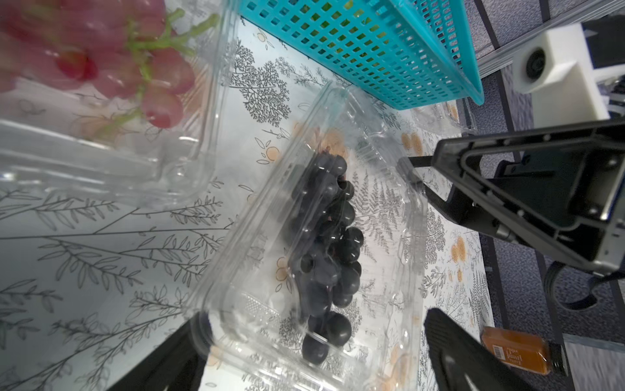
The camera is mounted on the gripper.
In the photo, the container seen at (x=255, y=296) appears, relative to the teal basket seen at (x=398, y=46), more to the left.
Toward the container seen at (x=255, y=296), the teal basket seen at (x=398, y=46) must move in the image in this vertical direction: down.
